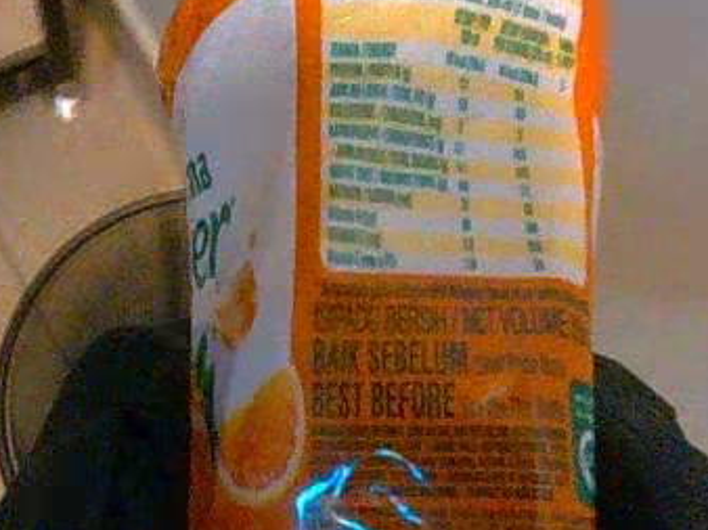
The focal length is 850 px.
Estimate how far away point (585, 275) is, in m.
0.067
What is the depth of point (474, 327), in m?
0.063
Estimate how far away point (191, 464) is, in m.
0.068
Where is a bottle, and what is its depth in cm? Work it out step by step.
Position in the image: (382, 51)
Endpoints: (191, 319), (589, 317)
Size in pixels = sqrt((589 - 191)**2 + (319 - 317)**2) = 398 px
Real size ~ 3.1 cm
Distance = focal length * real size / size in pixels = 850 * 3.1 / 398 = 6.6 cm
